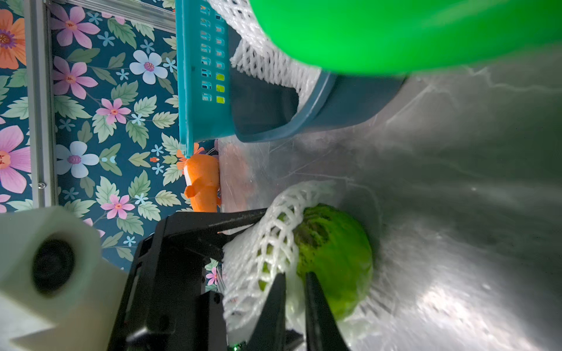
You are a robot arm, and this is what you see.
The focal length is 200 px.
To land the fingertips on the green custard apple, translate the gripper 0.025 m right, 0.002 m up and 0.013 m forward.
